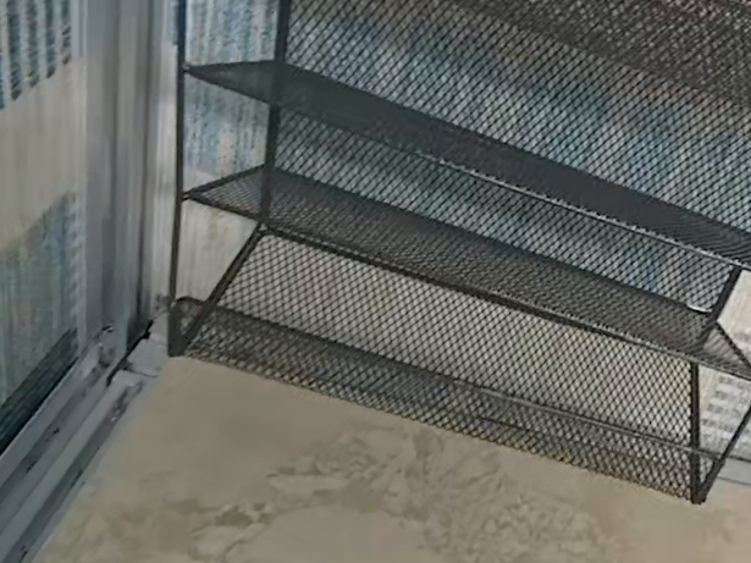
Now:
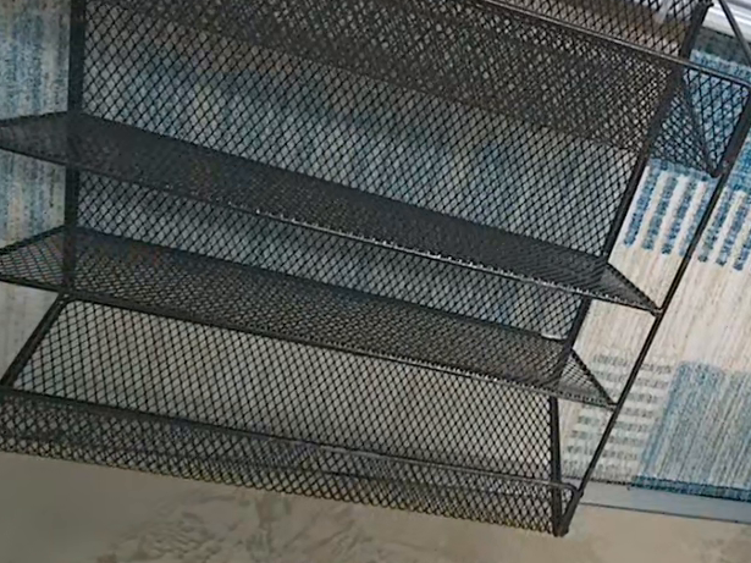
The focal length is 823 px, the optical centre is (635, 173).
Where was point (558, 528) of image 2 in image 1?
[696, 496]
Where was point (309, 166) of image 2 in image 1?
[479, 125]
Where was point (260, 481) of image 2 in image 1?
[423, 416]
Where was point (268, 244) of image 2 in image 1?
[437, 196]
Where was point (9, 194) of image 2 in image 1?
[219, 134]
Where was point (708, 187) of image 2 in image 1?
out of view
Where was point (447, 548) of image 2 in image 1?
[585, 503]
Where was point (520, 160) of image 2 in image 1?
[678, 132]
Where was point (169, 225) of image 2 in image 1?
[352, 172]
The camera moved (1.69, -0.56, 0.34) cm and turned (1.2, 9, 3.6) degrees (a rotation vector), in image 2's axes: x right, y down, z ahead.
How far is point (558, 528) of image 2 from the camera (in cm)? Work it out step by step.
Match in image 1: (696, 496)
Lens distortion: small, but non-square pixels can throw off triangulation
Depth by eye ~ 49.7 cm
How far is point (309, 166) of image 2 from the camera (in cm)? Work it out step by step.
Match in image 1: (479, 125)
Lens distortion: small
Without the rotation = (479, 125) rotated by (-1.2, -9, -3.6) degrees = (338, 155)
Shift in x = 338 - 309 = 29 px
Pixels from centre = 338 - 635 = -297 px
Depth = (focal length * move right - pixels from centre * move ahead) / shift = (823 * 1.69 - (-297) * 0.34) / 29 = (1390.87 - (-100.98)) / 29 = 1491.85 / 29 = 51.4 cm
